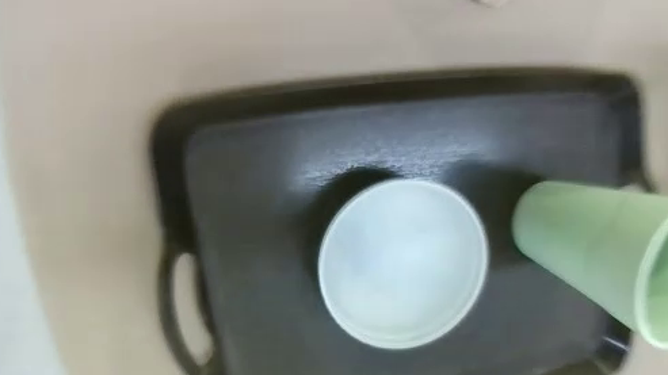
Which sits in front relative to the camera, the tumbler or the white bowl? Return JSON.
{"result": "tumbler"}
Give your best guess for how wide the white bowl is. [m] Return JSON.
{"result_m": 0.128}
